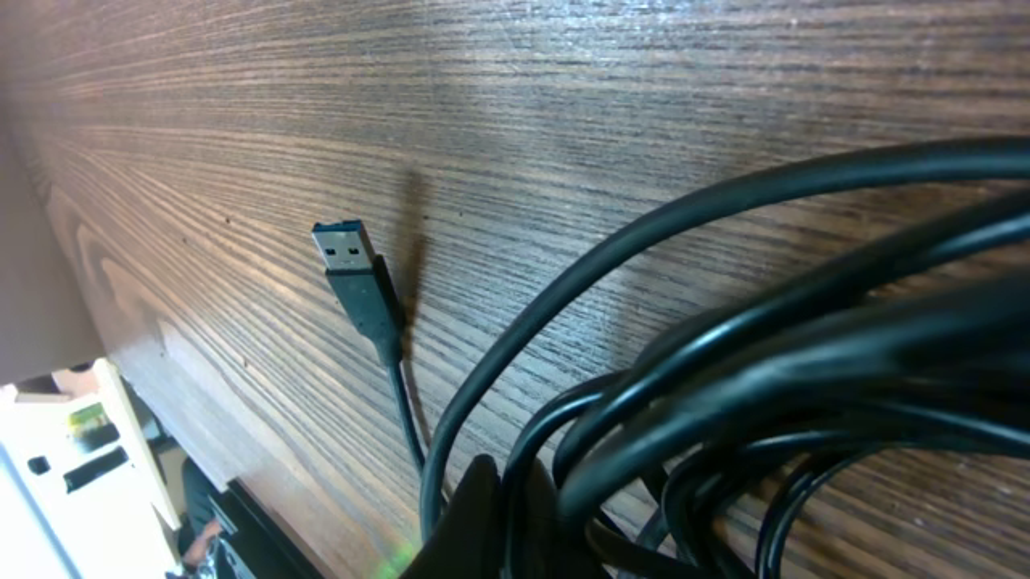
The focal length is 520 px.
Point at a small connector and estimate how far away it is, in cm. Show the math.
Location: (356, 267)
Edge pixels: (340, 301), (391, 276)
Span in pixels = sqrt((391 - 340)^2 + (301 - 276)^2) = 57 px
Physical span ≈ 1.5 cm
Distance from the camera = focal length * physical span / span in pixels = 520 * 1.5 / 57 = 13.7 cm
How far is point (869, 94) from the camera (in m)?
0.063
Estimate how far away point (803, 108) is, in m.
0.068
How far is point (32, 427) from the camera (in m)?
1.693
